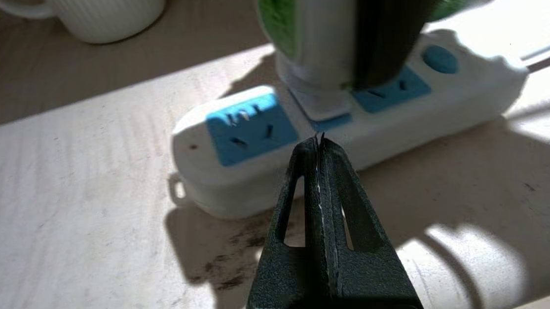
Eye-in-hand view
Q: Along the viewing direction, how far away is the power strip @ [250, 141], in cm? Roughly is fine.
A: 15
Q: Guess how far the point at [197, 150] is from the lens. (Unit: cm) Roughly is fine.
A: 15
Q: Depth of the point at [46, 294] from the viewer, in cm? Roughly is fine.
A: 17
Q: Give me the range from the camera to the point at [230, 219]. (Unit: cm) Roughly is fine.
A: 17
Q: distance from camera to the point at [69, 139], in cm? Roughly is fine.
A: 23
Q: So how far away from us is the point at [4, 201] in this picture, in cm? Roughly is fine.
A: 21
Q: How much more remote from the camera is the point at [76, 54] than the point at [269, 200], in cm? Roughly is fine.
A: 14
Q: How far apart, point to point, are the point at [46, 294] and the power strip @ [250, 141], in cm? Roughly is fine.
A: 13
